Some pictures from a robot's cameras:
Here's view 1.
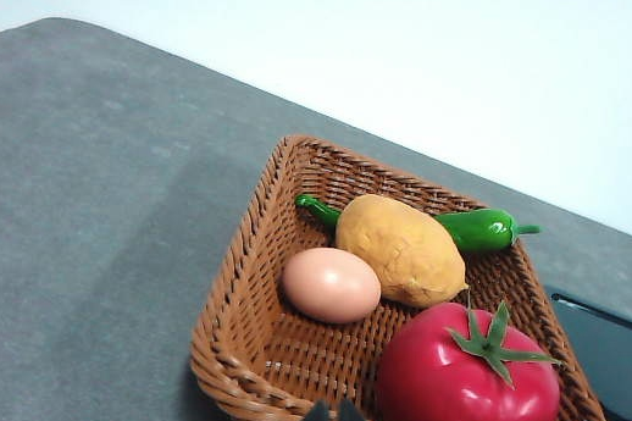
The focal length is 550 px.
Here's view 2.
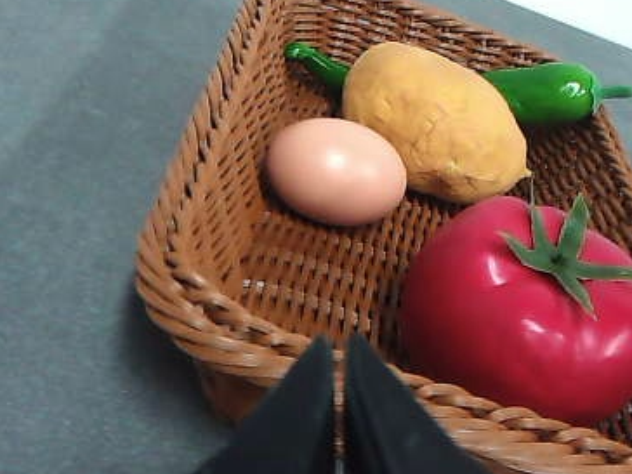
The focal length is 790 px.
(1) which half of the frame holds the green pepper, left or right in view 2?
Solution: right
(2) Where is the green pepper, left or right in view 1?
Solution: right
